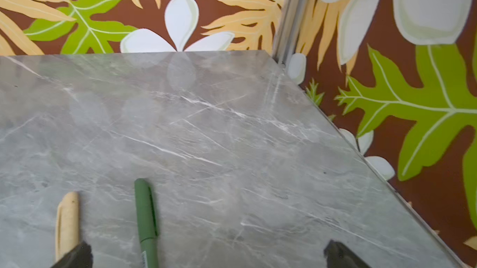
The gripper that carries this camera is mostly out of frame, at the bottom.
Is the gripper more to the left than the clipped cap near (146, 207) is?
no
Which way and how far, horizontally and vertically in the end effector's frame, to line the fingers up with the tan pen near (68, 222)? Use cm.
12 centimetres left, 7 centimetres down
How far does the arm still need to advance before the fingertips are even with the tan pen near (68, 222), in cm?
8 centimetres
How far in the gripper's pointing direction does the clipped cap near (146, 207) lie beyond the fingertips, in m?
0.09 metres
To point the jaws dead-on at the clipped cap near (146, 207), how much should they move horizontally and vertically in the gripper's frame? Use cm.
5 centimetres left, 7 centimetres down
